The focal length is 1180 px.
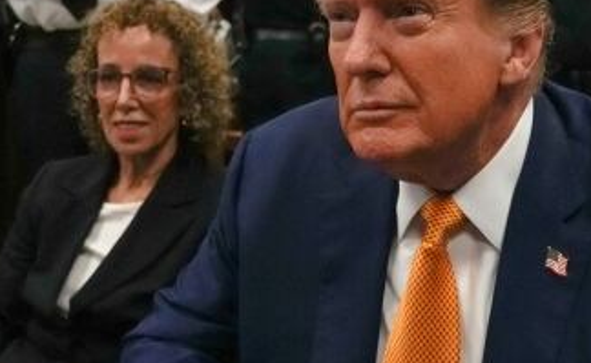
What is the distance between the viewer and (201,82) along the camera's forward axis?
212 centimetres

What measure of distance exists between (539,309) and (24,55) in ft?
6.34

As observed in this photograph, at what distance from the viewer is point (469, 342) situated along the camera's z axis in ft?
3.79

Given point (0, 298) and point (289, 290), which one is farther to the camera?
point (0, 298)

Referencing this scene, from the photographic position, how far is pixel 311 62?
5.01 meters

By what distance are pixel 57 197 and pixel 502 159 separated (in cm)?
109

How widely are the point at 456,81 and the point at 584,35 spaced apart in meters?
1.74

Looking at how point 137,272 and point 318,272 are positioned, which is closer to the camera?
point 318,272

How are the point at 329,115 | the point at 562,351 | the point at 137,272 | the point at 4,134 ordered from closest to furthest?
the point at 562,351, the point at 329,115, the point at 137,272, the point at 4,134

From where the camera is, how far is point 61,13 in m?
2.72

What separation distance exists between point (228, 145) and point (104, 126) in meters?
0.34

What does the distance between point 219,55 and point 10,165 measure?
1.53 meters

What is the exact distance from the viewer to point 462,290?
3.87ft

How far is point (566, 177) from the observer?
3.81ft

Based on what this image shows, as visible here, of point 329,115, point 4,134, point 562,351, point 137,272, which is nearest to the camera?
point 562,351

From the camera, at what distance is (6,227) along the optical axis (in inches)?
141

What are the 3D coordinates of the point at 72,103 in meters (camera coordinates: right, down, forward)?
(-0.49, -0.17, 2.61)

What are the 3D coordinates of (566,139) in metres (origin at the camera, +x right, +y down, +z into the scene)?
(0.28, -0.04, 1.20)

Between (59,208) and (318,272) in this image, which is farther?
(59,208)

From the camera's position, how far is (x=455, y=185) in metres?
1.20

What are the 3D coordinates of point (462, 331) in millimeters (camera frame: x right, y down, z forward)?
(162, 145, 1149)

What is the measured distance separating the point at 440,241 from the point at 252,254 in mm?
208

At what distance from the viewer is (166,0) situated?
221 centimetres
